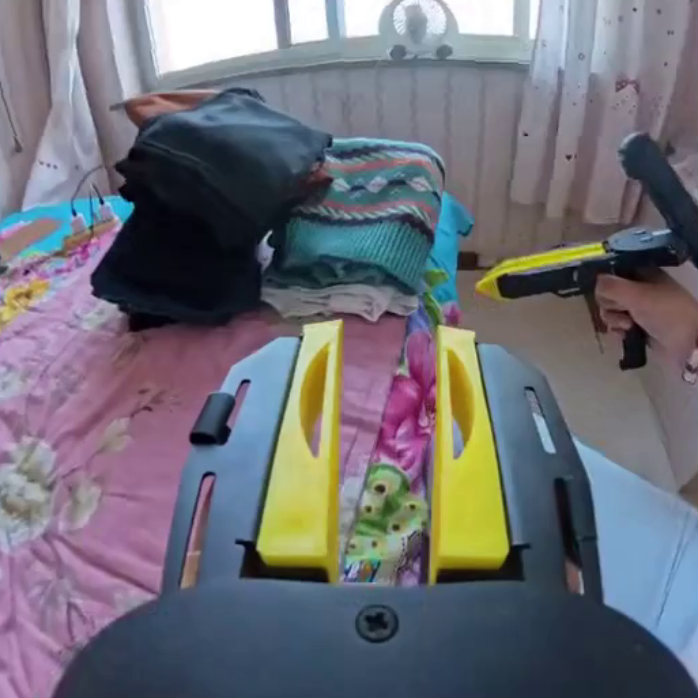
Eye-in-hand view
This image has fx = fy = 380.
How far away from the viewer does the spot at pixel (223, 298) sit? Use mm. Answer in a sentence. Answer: The spot at pixel (223, 298) appears at a camera distance of 685 mm.
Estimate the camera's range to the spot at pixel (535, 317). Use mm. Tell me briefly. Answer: The depth of the spot at pixel (535, 317) is 1565 mm.
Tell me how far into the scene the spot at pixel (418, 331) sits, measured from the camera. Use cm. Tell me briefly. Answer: The spot at pixel (418, 331) sits 68.2 cm from the camera.
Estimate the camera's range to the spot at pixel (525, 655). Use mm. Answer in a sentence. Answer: The estimated depth of the spot at pixel (525, 655) from the camera is 41 mm.
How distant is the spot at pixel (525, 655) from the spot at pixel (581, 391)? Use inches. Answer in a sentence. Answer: The spot at pixel (525, 655) lies at a distance from the spot at pixel (581, 391) of about 58.9 in.
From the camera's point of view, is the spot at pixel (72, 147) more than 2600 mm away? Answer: Nope
